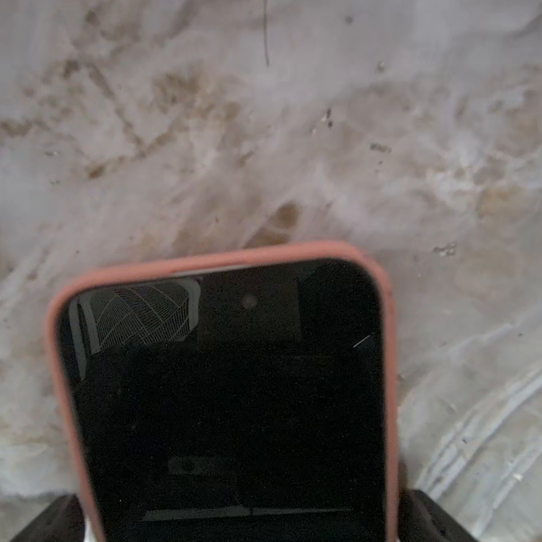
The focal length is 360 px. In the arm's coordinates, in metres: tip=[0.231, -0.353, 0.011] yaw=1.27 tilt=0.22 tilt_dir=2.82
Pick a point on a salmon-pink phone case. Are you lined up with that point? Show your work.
Salmon-pink phone case: at (193, 264)
Going straight down, the gripper lands at: (239, 521)
Gap right in the image ≈ -0.009 m
Gap up in the image ≈ 0.063 m
Image right, in the arm's axes = (cos(yaw), sin(yaw)) = (cos(1.27), sin(1.27)) = (0.296, 0.955)
Image up, in the arm's axes = (-sin(yaw), cos(yaw)) = (-0.955, 0.296)
Move = gap right × image right + gap up × image up = -0.009 × (0.296, 0.955) + 0.063 × (-0.955, 0.296) = (-0.063, 0.010) m
Target = tip + move = (0.231, -0.353) + (-0.063, 0.010) = (0.168, -0.343) m
Length of the move = √((-0.063)² + 0.010²) = 0.064 m
Lined up (within 0.02 m)? 0.064 ≥ 0.02, so no
